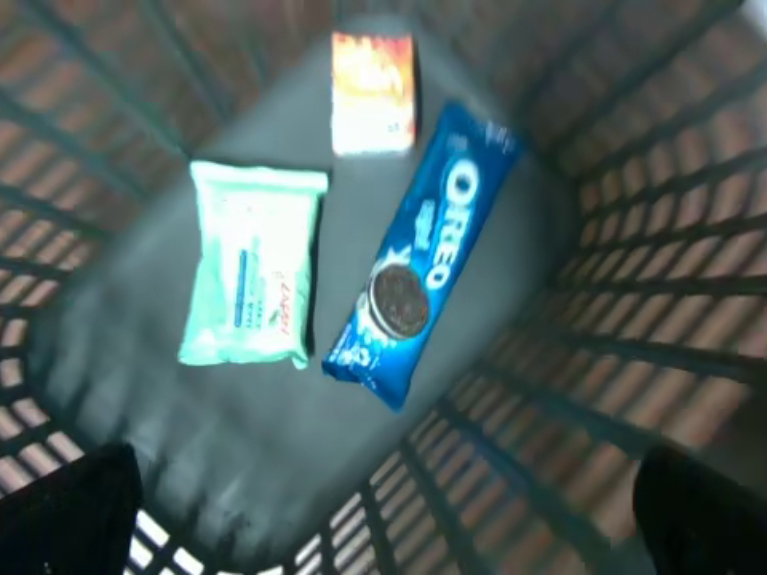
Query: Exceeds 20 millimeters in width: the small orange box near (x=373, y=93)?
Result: Yes.
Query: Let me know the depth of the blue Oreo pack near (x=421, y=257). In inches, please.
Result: 13.7 inches.
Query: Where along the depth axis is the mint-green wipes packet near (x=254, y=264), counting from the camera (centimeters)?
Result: 33.5 centimeters.
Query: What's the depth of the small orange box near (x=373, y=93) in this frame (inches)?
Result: 13.9 inches.
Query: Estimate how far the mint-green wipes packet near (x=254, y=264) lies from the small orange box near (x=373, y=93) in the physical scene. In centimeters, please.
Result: 14.1 centimeters.
